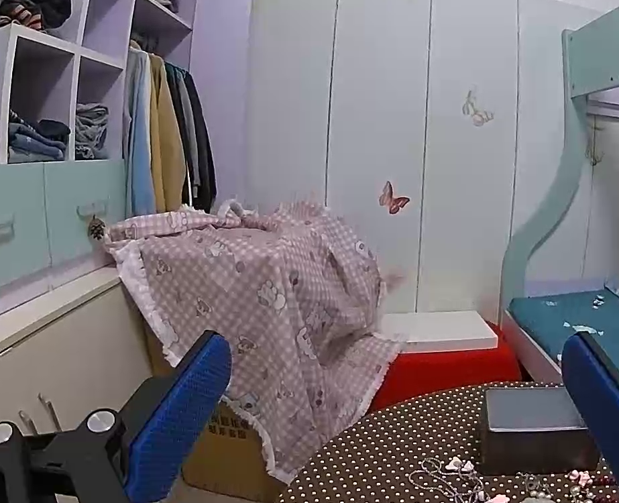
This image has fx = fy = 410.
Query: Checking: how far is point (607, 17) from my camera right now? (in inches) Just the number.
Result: 39.8
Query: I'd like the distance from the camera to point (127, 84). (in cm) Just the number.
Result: 111.3
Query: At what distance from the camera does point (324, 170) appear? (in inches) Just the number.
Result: 64.9
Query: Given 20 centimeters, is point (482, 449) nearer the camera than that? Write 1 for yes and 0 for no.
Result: 0
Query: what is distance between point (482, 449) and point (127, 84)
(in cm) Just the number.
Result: 127.3
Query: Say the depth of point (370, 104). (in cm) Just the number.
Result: 157.2
